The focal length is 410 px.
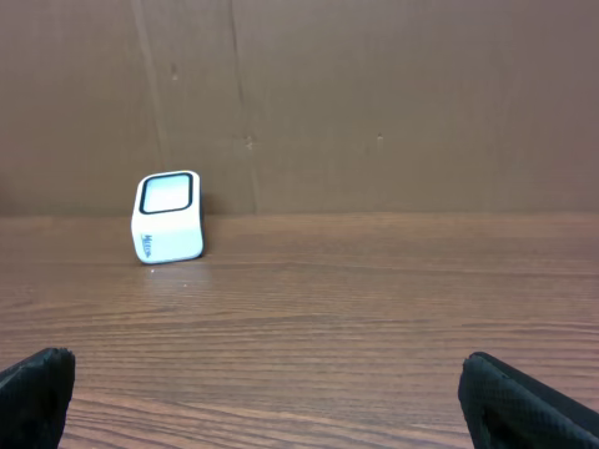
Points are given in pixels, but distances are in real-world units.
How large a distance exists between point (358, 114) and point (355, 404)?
1.293 ft

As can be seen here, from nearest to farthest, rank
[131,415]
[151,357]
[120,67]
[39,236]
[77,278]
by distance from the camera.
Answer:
1. [131,415]
2. [151,357]
3. [77,278]
4. [120,67]
5. [39,236]

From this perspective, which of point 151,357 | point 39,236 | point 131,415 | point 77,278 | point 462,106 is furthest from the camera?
point 39,236

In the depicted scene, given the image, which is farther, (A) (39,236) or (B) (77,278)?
(A) (39,236)

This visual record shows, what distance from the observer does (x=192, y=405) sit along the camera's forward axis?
31.4 cm

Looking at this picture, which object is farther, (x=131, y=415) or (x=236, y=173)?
(x=236, y=173)

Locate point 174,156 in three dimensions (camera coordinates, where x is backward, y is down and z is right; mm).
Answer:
(-644, -111, -204)

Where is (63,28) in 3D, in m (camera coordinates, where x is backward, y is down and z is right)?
(-0.579, -0.297, -0.357)

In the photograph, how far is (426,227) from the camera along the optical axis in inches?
22.58

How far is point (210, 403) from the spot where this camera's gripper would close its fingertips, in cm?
25.5

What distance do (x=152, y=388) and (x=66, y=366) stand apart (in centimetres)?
27.5

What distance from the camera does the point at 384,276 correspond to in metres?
0.471

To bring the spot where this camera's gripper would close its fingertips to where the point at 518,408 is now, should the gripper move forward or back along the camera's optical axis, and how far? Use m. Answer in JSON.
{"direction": "back", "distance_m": 0.018}

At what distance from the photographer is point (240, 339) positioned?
1.260 feet

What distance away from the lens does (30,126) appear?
65.9 centimetres

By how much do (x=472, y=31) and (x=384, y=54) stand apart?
4.13 inches

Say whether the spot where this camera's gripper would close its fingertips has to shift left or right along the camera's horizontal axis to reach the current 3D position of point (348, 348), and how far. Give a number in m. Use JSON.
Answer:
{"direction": "right", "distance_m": 0.051}

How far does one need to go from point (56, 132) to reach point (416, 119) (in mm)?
581

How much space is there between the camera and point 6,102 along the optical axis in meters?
0.648

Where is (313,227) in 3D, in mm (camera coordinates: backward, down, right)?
(-598, 5, 20)

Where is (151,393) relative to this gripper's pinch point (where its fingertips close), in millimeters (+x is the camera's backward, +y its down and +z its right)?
(-233, 107, -116)

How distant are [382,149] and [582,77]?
248 millimetres

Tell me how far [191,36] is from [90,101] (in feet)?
0.675

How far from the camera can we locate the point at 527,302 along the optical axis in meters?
0.412

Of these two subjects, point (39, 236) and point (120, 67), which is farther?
point (39, 236)

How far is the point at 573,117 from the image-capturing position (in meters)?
0.537

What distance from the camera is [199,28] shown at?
55.3 centimetres
